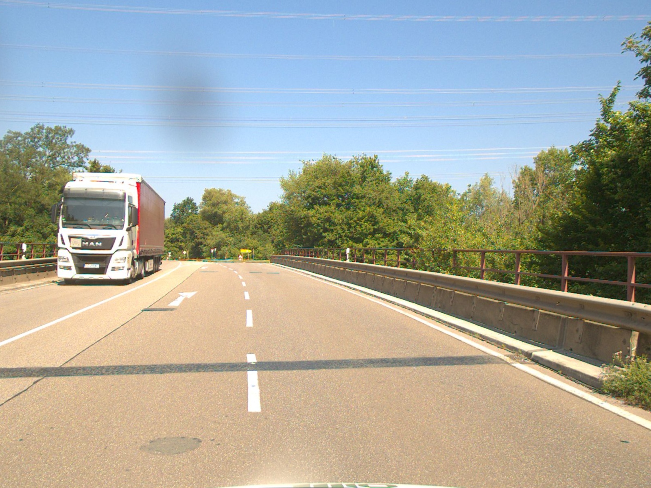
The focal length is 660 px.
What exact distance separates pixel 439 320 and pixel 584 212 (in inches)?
155

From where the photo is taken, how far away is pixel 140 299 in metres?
17.3

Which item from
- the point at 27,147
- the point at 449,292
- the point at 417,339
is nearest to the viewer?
the point at 417,339

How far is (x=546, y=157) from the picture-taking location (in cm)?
6922

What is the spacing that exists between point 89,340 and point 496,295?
677 centimetres

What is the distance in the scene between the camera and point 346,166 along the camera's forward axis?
215ft

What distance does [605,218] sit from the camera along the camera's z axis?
552 inches

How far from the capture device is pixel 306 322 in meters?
12.6

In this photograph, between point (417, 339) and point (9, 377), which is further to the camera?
point (417, 339)

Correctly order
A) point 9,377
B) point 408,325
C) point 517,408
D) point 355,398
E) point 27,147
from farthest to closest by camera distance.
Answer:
point 27,147
point 408,325
point 9,377
point 355,398
point 517,408

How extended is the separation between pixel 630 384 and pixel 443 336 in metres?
4.25

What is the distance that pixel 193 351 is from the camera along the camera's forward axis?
911 centimetres

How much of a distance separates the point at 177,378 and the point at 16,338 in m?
4.23

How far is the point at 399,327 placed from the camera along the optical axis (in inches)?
466

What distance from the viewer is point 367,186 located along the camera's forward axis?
64.8 meters

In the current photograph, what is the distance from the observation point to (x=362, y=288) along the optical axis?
22.0 metres

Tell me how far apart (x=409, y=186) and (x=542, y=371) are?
201ft

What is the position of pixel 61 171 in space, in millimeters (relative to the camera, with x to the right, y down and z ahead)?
(-28973, -7647, 71323)

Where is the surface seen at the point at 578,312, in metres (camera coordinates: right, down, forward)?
(3.29, 0.85, 8.63)

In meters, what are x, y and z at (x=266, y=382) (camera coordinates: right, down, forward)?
(-0.64, 1.44, 7.15)

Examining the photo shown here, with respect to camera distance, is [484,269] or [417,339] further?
[484,269]

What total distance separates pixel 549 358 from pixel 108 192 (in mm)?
19164

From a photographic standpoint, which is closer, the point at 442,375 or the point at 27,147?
the point at 442,375
